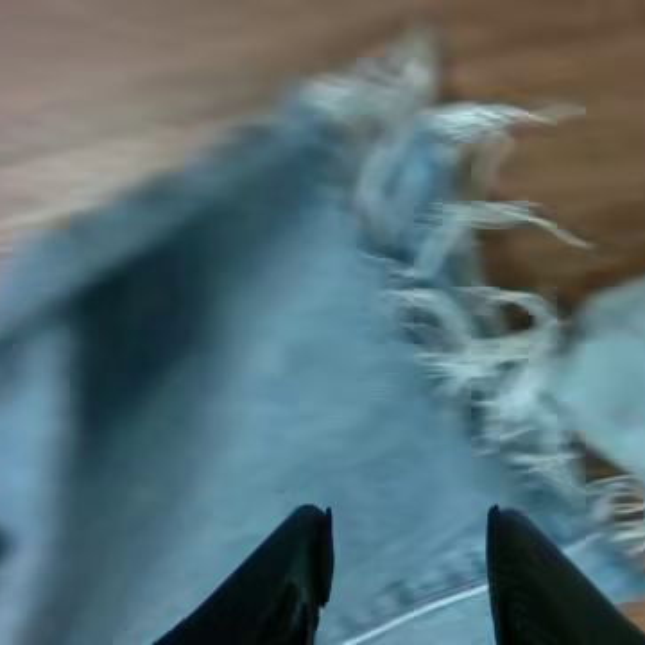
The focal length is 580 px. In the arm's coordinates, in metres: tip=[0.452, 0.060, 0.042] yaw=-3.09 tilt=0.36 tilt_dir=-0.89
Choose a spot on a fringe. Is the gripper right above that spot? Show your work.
Fringe: pixel (457, 269)
Going straight down, the gripper lands at: (452, 436)
Offset right in the image: about 0.001 m
Offset up in the image: about 0.041 m
Image right, in the arm's axes = (cos(yaw), sin(yaw)) = (cos(-3.09), sin(-3.09)) = (-0.999, -0.052)
Image up, in the arm's axes = (-sin(yaw), cos(yaw)) = (0.052, -0.999)
Move = offset right * image right + offset up * image up = 0.001 * (-0.999, -0.052) + 0.041 * (0.052, -0.999) = (0.001, -0.041) m
Target = tip + move = (0.452, 0.060) + (0.001, -0.041) = (0.453, 0.019) m
Distance to move = sqrt(0.001^2 + (-0.041)^2) = 0.041 m
Lined up (within 0.02 m)? 0.041 >= 0.02, so no
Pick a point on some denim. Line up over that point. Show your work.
Denim: pixel (237, 395)
Going straight down, the gripper lands at: (452, 436)
Offset right in the image: about -0.058 m
Offset up in the image: about 0.006 m
Image right, in the arm's axes = (cos(yaw), sin(yaw)) = (cos(-3.09), sin(-3.09)) = (-0.999, -0.052)
Image up, in the arm's axes = (-sin(yaw), cos(yaw)) = (0.052, -0.999)
Move = offset right * image right + offset up * image up = -0.058 * (-0.999, -0.052) + 0.006 * (0.052, -0.999) = (0.058, -0.003) m
Target = tip + move = (0.452, 0.060) + (0.058, -0.003) = (0.510, 0.057) m
Distance to move = sqrt(0.058^2 + (-0.003)^2) = 0.058 m
Lined up already (within 0.02 m)? 0.058 >= 0.02, so no
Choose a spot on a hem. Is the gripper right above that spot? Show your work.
Hem: pixel (507, 373)
Going straight down, the gripper lands at: (452, 436)
Offset right in the image: about 0.014 m
Offset up in the image: about 0.018 m
Image right, in the arm's axes = (cos(yaw), sin(yaw)) = (cos(-3.09), sin(-3.09)) = (-0.999, -0.052)
Image up, in the arm's axes = (-sin(yaw), cos(yaw)) = (0.052, -0.999)
Move = offset right * image right + offset up * image up = 0.014 * (-0.999, -0.052) + 0.018 * (0.052, -0.999) = (-0.013, -0.019) m
Target = tip + move = (0.452, 0.060) + (-0.013, -0.019) = (0.439, 0.041) m
Distance to move = sqrt((-0.013)^2 + (-0.019)^2) = 0.023 m
Lined up (within 0.02 m)? 0.023 >= 0.02, so no
